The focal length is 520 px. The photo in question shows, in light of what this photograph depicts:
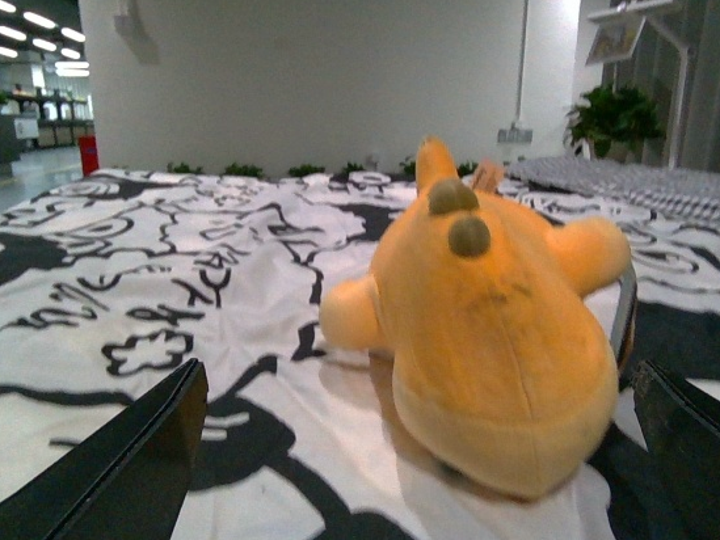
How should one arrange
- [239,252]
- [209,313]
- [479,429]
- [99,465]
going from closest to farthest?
[99,465], [479,429], [209,313], [239,252]

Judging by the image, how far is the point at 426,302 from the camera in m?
0.222

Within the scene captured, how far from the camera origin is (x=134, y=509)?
0.252ft

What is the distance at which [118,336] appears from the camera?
0.396m

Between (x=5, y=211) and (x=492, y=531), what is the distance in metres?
1.012

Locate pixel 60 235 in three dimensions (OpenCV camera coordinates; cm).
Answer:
(-42.8, -5.0, 75.4)

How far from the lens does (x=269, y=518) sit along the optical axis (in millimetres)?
219

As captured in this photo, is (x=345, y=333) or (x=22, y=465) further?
(x=345, y=333)

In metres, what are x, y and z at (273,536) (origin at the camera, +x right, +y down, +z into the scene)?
(-0.034, 0.107, 0.210)

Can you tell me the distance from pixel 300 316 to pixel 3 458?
0.242 m

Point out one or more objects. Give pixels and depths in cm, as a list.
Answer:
- plush toy (492, 323): 20.1 cm

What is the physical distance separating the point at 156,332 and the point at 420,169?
0.780 feet

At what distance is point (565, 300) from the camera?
0.214m

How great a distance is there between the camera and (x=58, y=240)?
2.353 ft

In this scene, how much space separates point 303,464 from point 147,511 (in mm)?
178

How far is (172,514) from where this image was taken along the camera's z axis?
0.089 m

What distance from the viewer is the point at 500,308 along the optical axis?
0.657 ft

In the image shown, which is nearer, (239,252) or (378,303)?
(378,303)
